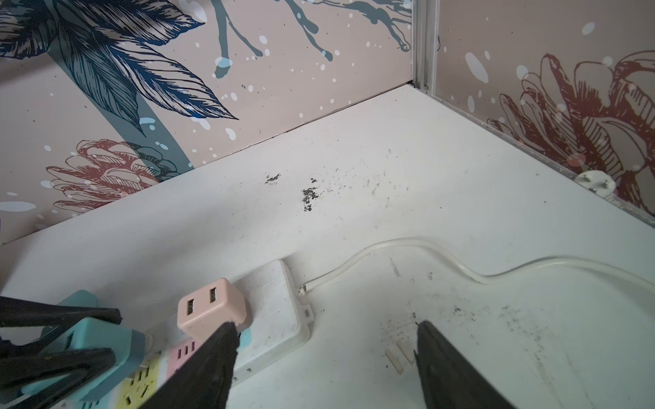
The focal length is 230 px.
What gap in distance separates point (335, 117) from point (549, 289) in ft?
1.364

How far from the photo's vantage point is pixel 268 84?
48.6 cm

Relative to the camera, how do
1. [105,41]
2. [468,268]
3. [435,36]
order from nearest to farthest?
[468,268], [105,41], [435,36]

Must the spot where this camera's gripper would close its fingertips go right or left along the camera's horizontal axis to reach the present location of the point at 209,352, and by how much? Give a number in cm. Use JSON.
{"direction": "left", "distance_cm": 3.7}

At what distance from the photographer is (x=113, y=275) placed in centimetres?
33.8

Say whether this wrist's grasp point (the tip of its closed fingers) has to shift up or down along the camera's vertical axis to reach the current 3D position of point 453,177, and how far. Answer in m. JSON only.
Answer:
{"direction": "up", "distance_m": 0.079}

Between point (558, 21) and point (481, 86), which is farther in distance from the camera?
point (481, 86)

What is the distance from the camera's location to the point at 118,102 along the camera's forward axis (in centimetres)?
44.0

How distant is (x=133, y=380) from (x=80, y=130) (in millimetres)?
487

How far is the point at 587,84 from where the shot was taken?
25.8cm

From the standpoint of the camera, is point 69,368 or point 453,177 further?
point 453,177

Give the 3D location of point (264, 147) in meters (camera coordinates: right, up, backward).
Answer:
(-0.129, 0.104, -0.482)

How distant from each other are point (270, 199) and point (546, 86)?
40.7 centimetres

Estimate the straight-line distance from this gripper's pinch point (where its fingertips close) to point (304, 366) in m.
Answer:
0.136

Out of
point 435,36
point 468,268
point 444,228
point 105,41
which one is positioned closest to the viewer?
point 468,268

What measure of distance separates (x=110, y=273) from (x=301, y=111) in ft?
1.450

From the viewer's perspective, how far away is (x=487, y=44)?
1.178 feet

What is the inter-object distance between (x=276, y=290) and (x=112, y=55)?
1.604 feet

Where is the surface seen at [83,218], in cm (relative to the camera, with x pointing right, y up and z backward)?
(-50.5, -3.5, -47.6)

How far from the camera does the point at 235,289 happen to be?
196 mm

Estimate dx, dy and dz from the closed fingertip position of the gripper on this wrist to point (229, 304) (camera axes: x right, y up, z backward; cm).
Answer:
(-7.4, -2.5, -8.4)

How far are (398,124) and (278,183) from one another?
9.24 inches

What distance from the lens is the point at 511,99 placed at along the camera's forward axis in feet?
1.167

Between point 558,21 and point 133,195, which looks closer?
point 558,21

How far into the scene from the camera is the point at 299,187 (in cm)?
36.7

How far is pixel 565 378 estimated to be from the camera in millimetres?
156

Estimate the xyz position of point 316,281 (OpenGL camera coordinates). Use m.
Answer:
(-0.011, -0.082, -0.250)
